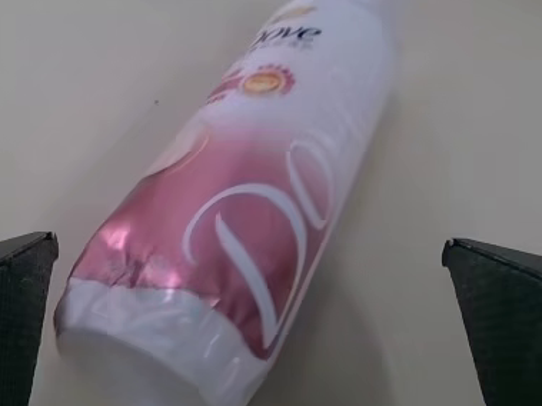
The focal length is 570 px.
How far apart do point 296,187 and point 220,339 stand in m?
0.04

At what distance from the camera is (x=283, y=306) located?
0.351 feet

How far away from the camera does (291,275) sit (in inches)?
4.34

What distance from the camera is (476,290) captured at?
0.10m

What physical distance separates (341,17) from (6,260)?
129 mm

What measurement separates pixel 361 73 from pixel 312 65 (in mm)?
17

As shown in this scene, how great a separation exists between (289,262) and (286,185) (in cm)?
1.8

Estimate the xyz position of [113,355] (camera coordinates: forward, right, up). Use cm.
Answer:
(9.0, -2.6, -2.5)

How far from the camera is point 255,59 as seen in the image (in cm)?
14.9

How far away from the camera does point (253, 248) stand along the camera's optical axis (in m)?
0.10

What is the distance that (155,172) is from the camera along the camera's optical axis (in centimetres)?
11.3

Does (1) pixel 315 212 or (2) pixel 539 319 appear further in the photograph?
(1) pixel 315 212

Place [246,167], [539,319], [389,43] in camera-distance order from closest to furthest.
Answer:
[539,319], [246,167], [389,43]

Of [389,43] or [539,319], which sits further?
[389,43]

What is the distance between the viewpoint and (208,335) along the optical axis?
0.09 m

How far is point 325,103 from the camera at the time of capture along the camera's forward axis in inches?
5.76

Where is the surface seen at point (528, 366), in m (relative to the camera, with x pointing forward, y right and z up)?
(0.081, 0.034, -0.022)

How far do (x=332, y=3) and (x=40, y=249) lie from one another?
0.12m

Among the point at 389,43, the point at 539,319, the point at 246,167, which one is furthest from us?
the point at 389,43

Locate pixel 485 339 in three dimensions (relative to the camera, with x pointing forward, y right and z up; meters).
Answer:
(0.091, 0.033, -0.021)

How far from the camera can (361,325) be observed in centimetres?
13.1

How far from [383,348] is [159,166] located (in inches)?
2.47
